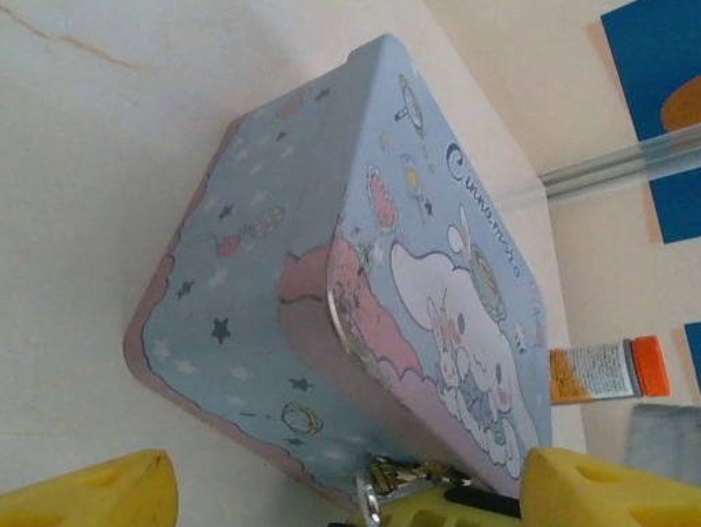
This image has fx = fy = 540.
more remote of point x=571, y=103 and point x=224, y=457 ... point x=571, y=103
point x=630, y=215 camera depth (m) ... 0.758
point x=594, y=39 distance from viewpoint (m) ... 0.583
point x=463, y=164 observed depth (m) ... 0.223
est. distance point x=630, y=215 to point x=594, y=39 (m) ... 0.278
